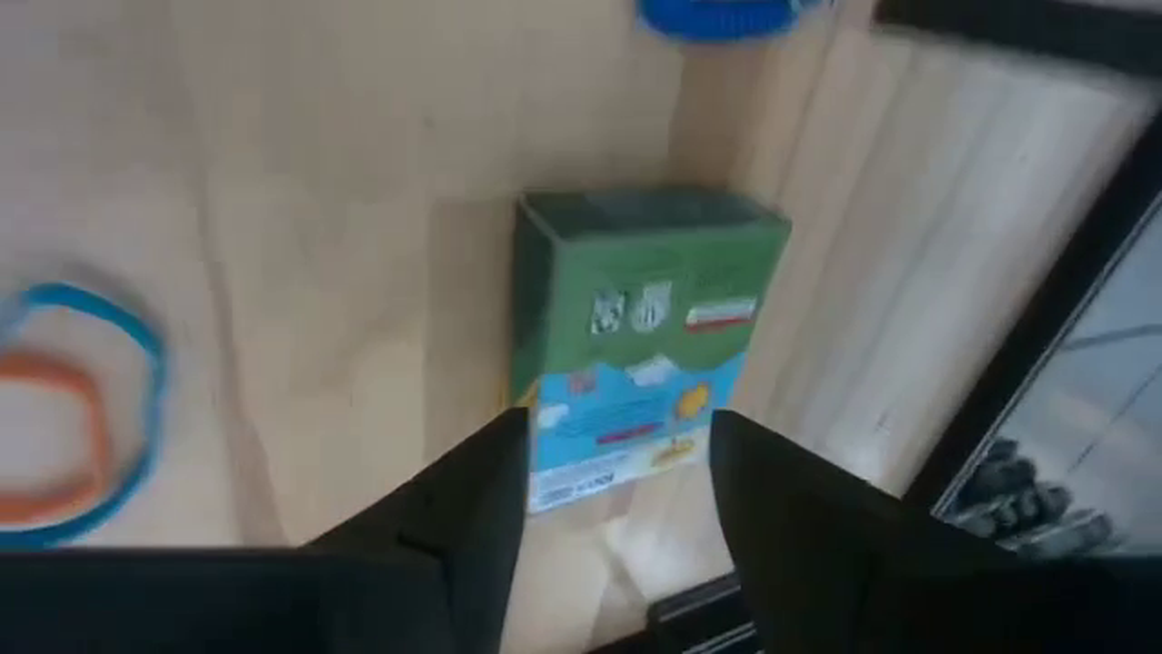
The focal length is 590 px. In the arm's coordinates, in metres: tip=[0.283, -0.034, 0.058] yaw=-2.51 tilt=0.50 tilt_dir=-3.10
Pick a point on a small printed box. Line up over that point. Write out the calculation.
Small printed box: at (643, 264)
Where the gripper would land: (538, 297)
Gap right in the picture ~ 0.027 m
Gap up in the picture ~ 0.005 m
Picture right, in the arm's axes = (cos(yaw), sin(yaw)) = (cos(-2.51), sin(-2.51)) = (-0.807, -0.590)
Picture up, in the arm's axes = (-sin(yaw), cos(yaw)) = (0.590, -0.807)
Move = gap right * picture right + gap up * picture up = 0.027 * (-0.807, -0.590) + 0.005 * (0.590, -0.807) = (-0.019, -0.020) m
Target = tip + move = (0.283, -0.034) + (-0.019, -0.020) = (0.264, -0.054) m
Length of the move = sqrt((-0.019)**2 + (-0.020)**2) = 0.028 m
Lined up before moving (within 0.02 m)? 0.028 >= 0.02, so no
